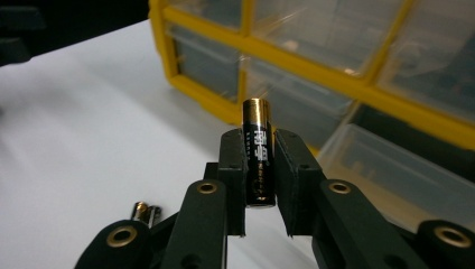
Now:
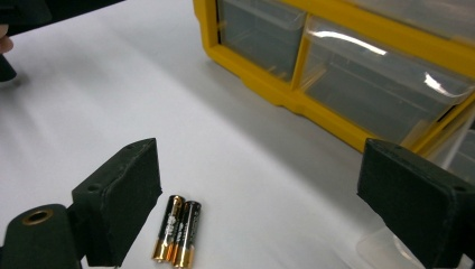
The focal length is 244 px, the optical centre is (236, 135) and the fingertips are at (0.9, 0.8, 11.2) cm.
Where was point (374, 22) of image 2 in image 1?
[284, 57]
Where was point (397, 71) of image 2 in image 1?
[305, 91]
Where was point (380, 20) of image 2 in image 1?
[288, 55]
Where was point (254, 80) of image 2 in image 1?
[209, 103]
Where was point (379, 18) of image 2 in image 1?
[288, 54]
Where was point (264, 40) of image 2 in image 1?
[215, 71]
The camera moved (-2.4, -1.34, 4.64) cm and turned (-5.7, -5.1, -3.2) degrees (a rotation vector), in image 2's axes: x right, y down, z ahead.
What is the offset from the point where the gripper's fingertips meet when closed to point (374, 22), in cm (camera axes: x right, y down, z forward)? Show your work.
Match in image 1: (284, 57)
Lens distortion: small
Without the rotation = (284, 57) rotated by (5.7, 5.1, 3.2) degrees = (315, 31)
Shift in x = 315 - 374 = -59 px
Pixels from centre = 315 - 236 = 79 px
Depth = (focal length × move right - pixels from centre × move ahead) / shift = (244 × (-2.4) - 79 × 4.64) / (-59) = (-585.6 - 366.56) / (-59) = -952.16 / (-59) = 16.1 cm
Right of the camera = (x - centre x) × depth / focal length = (374 - 236) × 16.1 / 244 = 9.1 cm
Down from the camera = (y - centre y) × depth / focal length = (22 - 135) × 16.1 / 244 = -7.5 cm
From the fingertips = (right, down, depth) - fingertips = (9.1, -7.5, 16.1) - (0.9, 0.8, 11.2) = (8.2, -8.3, 4.9) cm
Would closing now pinch that exact spot? no
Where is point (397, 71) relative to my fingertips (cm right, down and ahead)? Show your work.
Match in image 1: (305, 91)
Lens distortion: small
Without the rotation = (305, 91) rotated by (5.7, 5.1, 3.2) degrees = (334, 68)
Shift in x = 334 - 397 = -63 px
Pixels from centre = 334 - 236 = 98 px
Depth = (focal length × move right - pixels from centre × move ahead) / shift = (244 × (-2.4) - 98 × 4.64) / (-63) = (-585.6 - 454.72) / (-63) = -1040.32 / (-63) = 16.5 cm
Right of the camera = (x - centre x) × depth / focal length = (397 - 236) × 16.5 / 244 = 10.9 cm
Down from the camera = (y - centre y) × depth / focal length = (71 - 135) × 16.5 / 244 = -4.3 cm
From the fingertips = (right, down, depth) - fingertips = (10.9, -4.3, 16.5) - (0.9, 0.8, 11.2) = (10.0, -5.1, 5.3) cm
Would closing now pinch that exact spot? no
